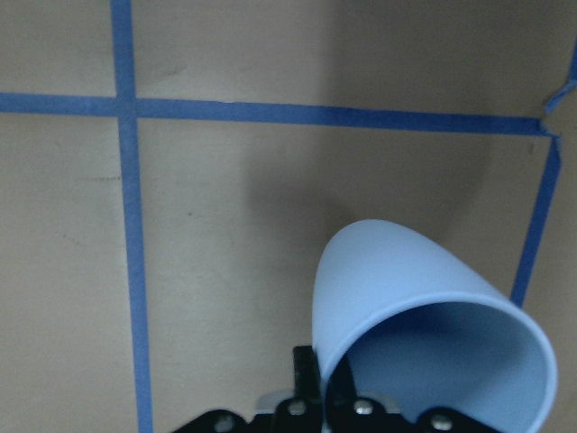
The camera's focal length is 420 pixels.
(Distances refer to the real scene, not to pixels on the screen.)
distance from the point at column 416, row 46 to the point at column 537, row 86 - 7.1 centimeters
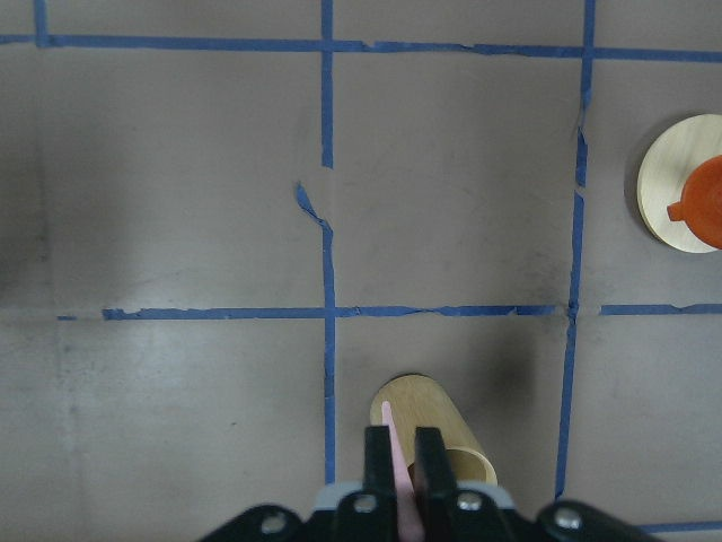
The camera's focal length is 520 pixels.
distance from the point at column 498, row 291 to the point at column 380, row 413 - 16.1 centimeters
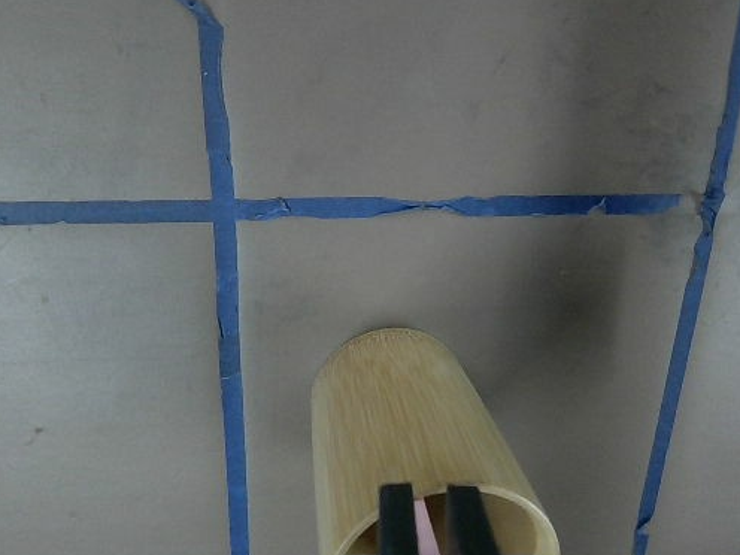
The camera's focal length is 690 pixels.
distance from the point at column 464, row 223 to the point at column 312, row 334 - 9.1 centimeters
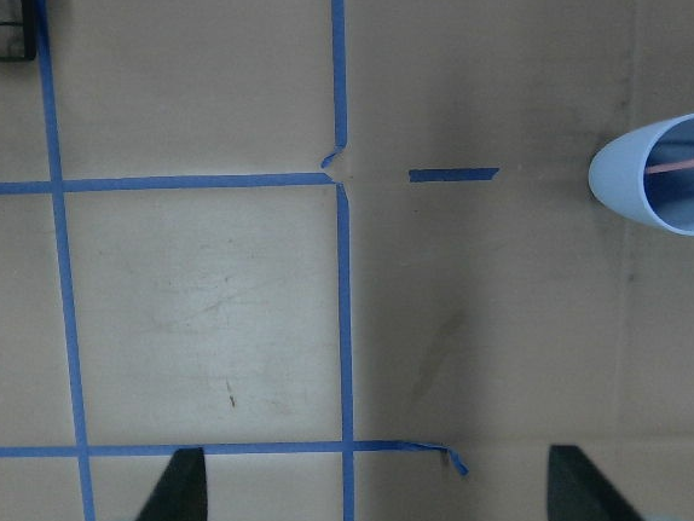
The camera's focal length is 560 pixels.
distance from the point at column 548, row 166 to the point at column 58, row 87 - 40.7 centimeters
